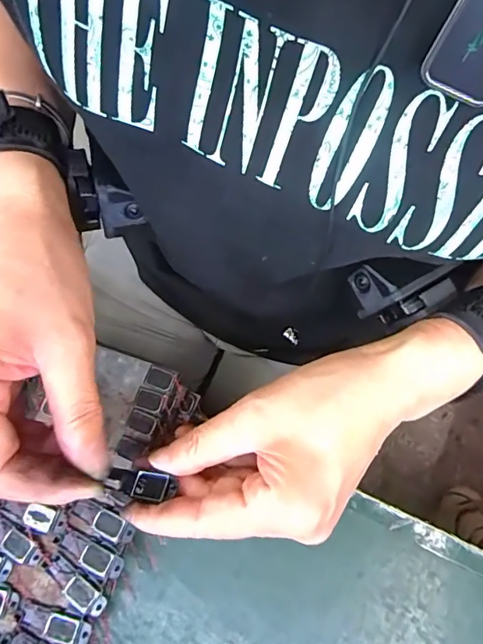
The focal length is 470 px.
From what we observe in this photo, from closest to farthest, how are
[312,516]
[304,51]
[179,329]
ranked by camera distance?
[304,51] < [312,516] < [179,329]

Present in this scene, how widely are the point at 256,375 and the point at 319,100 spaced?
300 mm

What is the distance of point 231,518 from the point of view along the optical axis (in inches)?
7.78

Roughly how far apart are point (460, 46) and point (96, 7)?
0.130m

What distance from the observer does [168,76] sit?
188 millimetres

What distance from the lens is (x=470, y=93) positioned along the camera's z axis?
0.150m

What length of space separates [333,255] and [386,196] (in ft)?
0.146

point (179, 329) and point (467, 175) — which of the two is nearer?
point (467, 175)

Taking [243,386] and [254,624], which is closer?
[254,624]

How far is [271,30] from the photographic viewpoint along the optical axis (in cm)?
16.4

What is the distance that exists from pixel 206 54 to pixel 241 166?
46mm

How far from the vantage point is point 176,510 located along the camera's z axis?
8.27 inches

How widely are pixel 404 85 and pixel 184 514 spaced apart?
0.192 meters

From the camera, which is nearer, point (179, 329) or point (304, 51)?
point (304, 51)

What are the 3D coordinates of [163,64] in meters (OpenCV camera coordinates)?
(-0.031, -0.102, 0.185)

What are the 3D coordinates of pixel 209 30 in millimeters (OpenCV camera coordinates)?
(-12, -108, 173)

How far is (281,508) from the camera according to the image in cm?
19.2

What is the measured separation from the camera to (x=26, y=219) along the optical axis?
0.211 meters

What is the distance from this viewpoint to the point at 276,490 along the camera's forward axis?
19.5cm

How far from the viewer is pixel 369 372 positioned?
216mm

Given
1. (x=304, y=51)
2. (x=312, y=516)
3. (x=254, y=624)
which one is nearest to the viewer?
(x=304, y=51)

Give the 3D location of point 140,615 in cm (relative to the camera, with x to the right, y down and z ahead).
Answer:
(-5.7, 16.6, 26.5)

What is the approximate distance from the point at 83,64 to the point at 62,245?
0.248 feet
